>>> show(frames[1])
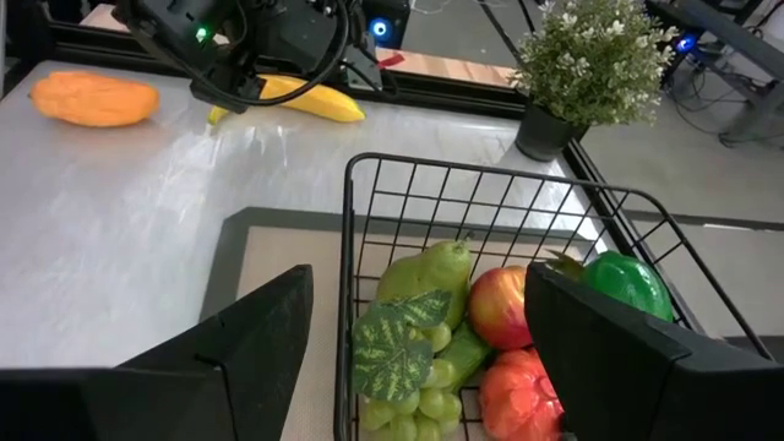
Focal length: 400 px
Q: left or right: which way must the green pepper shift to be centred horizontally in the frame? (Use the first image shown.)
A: left
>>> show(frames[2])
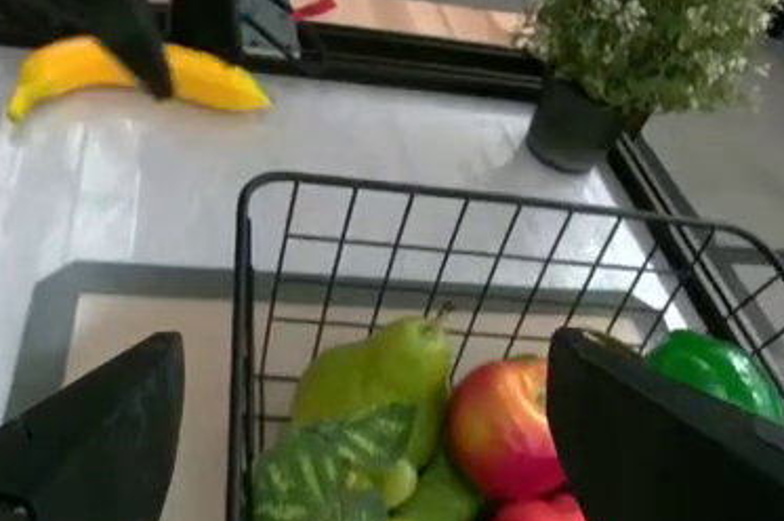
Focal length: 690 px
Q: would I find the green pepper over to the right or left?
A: right
